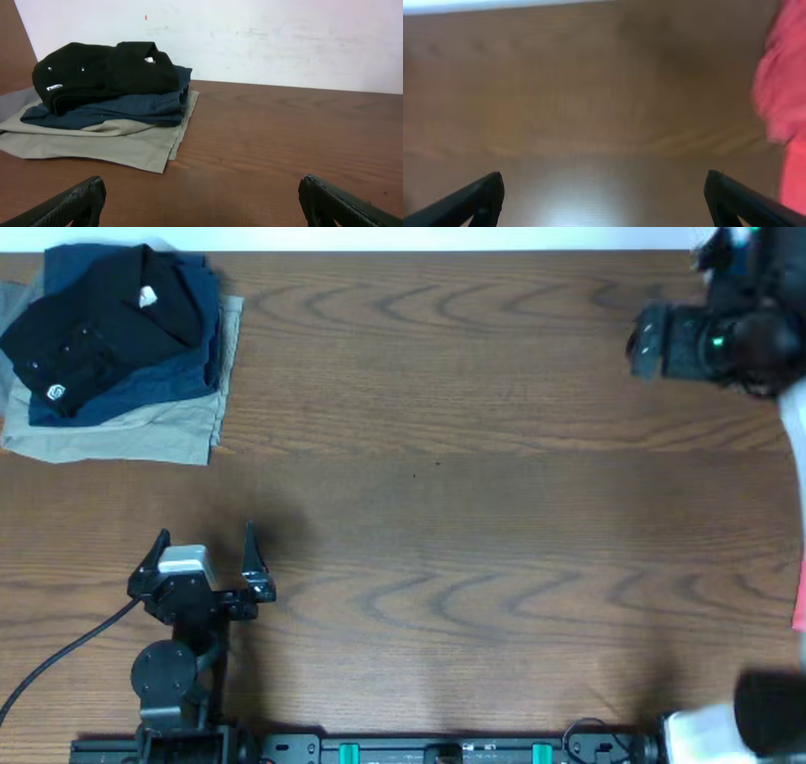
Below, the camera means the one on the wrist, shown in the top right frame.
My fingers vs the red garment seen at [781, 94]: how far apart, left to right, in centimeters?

right: 32.6

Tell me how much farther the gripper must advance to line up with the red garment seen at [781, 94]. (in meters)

0.282

